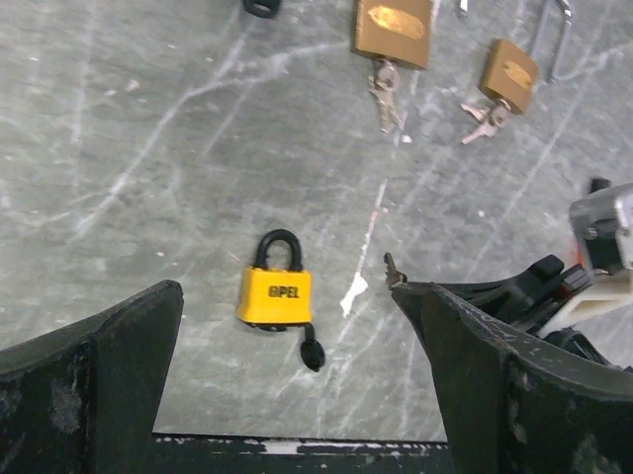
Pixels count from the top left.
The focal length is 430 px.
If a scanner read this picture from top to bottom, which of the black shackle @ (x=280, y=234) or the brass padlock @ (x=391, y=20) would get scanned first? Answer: The brass padlock
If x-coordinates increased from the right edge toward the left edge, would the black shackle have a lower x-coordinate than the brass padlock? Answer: No
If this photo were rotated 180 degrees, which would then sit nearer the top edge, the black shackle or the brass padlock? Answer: The black shackle
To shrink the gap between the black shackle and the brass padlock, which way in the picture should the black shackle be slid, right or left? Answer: Right
